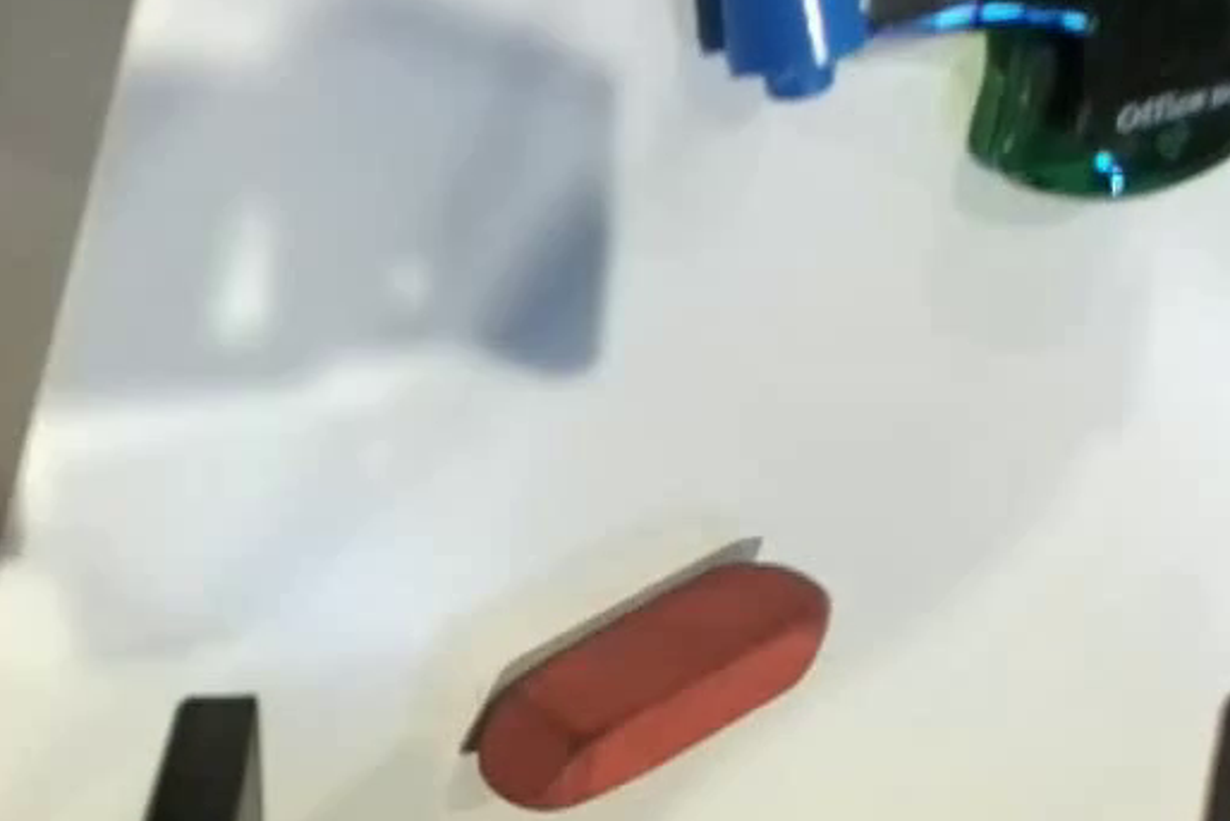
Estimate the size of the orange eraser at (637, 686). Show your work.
Actual span ≈ 6.2 cm
Edge pixels: (479, 774), (820, 585)
Span in pixels = sqrt((820 - 479)^2 + (774 - 585)^2) = 390 px
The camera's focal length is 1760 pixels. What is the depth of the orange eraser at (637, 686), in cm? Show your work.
Depth = focal length * actual span / span in pixels = 1760 * 6.2 / 390 = 28.0 cm
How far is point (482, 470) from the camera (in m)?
0.24
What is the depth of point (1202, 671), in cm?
36.7
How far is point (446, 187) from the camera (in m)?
0.22
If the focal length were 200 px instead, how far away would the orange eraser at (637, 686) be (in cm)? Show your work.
Depth = focal length * actual span / span in pixels = 200 * 6.2 / 390 = 3.2 cm
